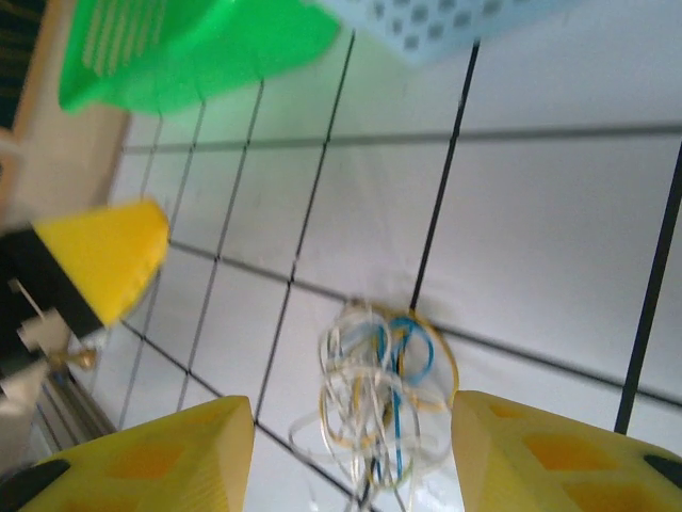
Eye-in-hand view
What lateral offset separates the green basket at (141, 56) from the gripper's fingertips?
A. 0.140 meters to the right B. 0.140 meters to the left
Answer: B
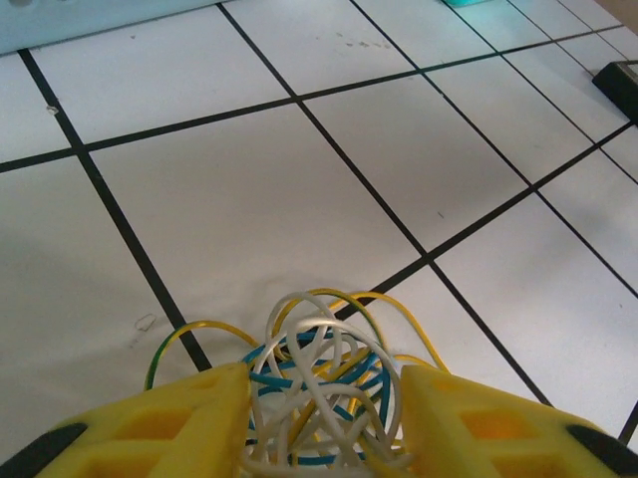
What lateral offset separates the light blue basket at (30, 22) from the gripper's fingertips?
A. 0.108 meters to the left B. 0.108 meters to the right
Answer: A
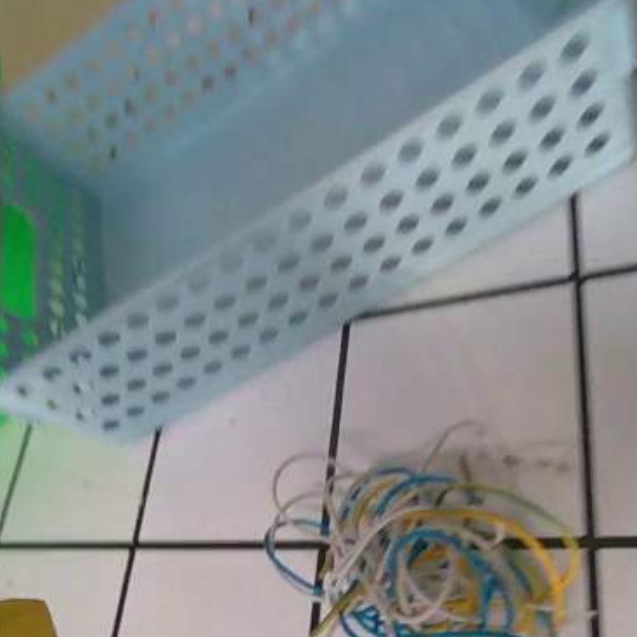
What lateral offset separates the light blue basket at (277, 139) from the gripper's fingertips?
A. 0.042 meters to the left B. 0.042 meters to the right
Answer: A
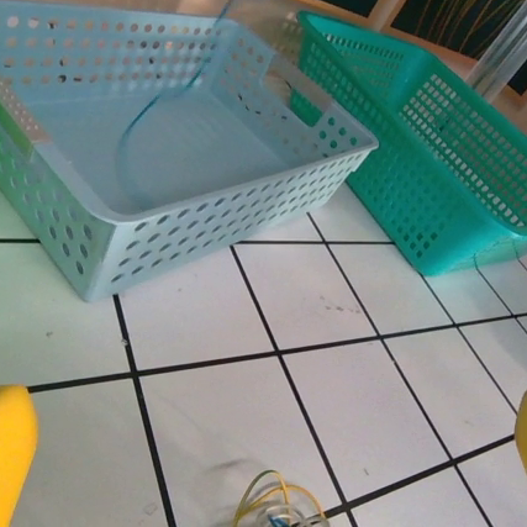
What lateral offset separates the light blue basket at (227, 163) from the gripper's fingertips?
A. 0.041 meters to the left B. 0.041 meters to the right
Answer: A
